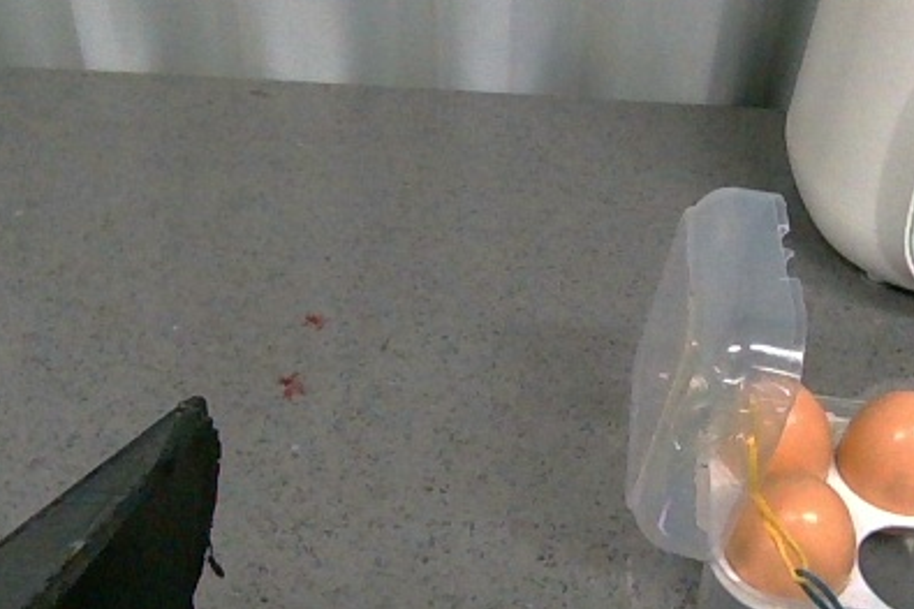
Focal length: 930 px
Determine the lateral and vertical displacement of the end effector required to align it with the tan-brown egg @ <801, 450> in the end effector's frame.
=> right 0.096 metres, then down 0.158 metres
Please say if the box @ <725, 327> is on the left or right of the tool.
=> right
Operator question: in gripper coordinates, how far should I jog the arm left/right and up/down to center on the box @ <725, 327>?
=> right 0.051 metres, then down 0.077 metres
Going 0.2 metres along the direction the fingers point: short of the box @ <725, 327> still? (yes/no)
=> no
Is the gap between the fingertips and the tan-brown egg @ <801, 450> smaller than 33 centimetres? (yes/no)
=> yes
